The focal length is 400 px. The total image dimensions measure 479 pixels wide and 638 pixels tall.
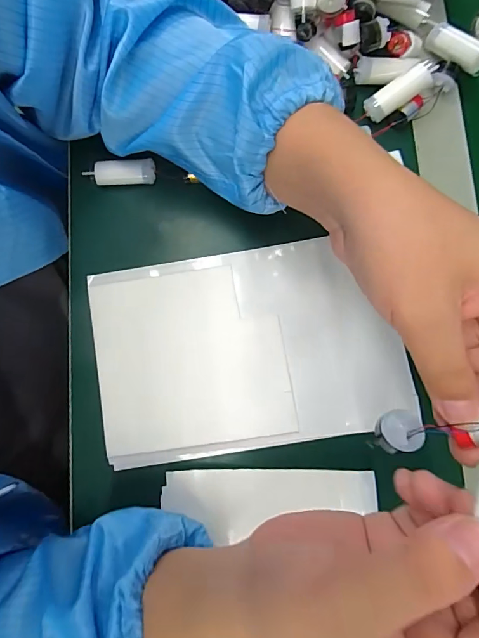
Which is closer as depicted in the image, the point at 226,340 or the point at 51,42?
the point at 51,42

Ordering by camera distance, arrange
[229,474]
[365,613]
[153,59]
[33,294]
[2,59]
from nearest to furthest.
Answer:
[365,613]
[2,59]
[153,59]
[33,294]
[229,474]

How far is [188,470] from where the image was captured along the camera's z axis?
316mm

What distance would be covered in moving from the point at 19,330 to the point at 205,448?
16.6cm

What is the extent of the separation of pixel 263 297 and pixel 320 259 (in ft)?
0.18

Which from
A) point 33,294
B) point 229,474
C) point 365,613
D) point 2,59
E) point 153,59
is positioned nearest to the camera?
point 365,613

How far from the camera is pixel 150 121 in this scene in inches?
9.60

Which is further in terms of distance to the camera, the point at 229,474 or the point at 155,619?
the point at 229,474

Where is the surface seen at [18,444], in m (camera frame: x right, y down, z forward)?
(-0.191, 0.105, 0.345)

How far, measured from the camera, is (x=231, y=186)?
267mm

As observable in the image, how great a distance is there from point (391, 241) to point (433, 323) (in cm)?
4.2

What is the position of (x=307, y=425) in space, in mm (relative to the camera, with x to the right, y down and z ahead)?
(50, 77, 326)

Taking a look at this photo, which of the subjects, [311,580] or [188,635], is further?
[188,635]

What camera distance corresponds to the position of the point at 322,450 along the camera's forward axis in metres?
0.32

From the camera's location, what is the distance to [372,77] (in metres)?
0.32

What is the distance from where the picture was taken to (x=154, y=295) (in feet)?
1.07

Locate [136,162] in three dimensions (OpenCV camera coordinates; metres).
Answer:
(-0.085, -0.131, 0.314)

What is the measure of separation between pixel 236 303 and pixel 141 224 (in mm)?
104

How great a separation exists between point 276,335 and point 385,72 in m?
0.23

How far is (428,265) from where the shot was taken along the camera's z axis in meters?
0.18

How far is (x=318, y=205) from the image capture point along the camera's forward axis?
22.3 centimetres

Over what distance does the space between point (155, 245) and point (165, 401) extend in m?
0.13

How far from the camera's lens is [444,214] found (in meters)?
0.18
